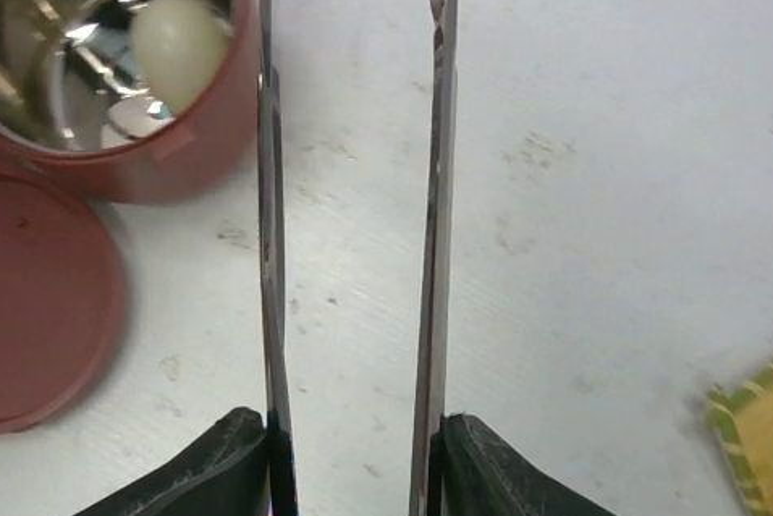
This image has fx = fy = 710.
(1) If the smooth pale ball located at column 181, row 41 were slid straight up to the top edge of the photo, would it still be in the left half? Return JSON.
Solution: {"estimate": "yes"}
(2) After a left-right mirror of this image, would the smooth pale ball sit in the left or right half? Return JSON.
Solution: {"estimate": "right"}
